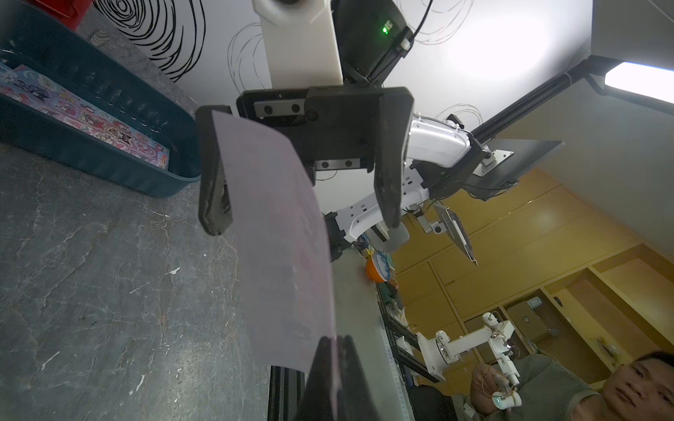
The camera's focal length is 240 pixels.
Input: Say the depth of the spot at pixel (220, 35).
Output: 21.7 in
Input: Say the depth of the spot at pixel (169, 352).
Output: 10.8 in
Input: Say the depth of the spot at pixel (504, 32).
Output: 24.2 in
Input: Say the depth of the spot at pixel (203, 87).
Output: 23.9 in
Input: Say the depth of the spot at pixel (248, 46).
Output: 22.4 in
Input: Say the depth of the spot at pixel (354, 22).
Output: 7.7 in
